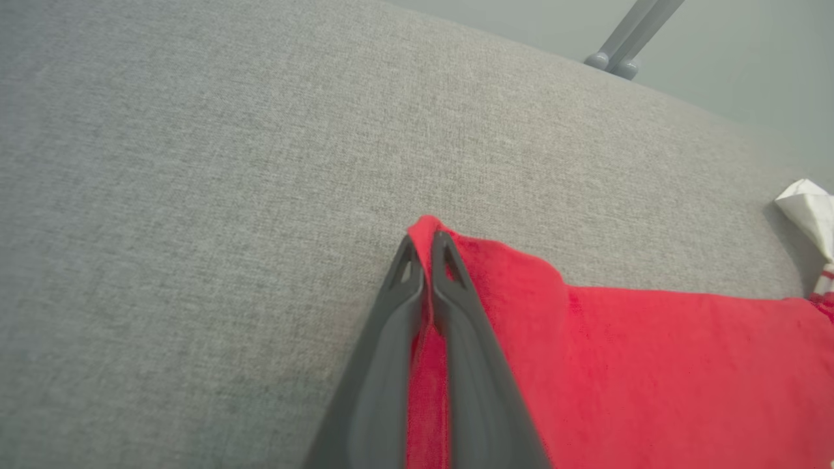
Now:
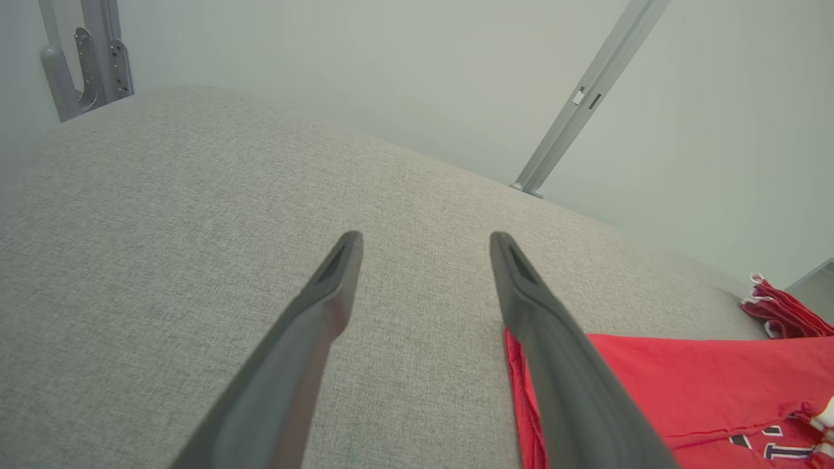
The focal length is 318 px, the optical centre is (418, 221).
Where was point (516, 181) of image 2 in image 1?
[600, 49]
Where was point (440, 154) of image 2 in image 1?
[485, 16]
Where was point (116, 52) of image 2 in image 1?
out of view
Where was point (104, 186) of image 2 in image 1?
out of view
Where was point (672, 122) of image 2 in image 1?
out of view
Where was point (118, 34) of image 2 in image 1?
out of view
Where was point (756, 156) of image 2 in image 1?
out of view
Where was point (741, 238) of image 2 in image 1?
out of view
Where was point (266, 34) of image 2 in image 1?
out of view
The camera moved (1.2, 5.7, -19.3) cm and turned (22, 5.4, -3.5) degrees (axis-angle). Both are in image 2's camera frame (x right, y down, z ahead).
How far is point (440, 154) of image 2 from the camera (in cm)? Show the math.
Same point in image 1: (485, 16)
Lens distortion: small
Without the rotation = (485, 16) rotated by (-22, -5.4, 3.5) degrees = (454, 165)
Parallax in x = 454 - 440 = 14 px
Pixels from centre = 454 - 418 = 36 px
Depth = (focal length * move right - pixels from centre * move ahead) / parallax = (318 * 1.2 - 36 * (-19.3)) / 14 = (381.6 - (-694.8)) / 14 = 1076.4 / 14 = 76.9 cm
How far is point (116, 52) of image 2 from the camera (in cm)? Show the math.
Same point in image 1: out of view, so can't triangulate
Estimated depth ≈ 68.0 cm
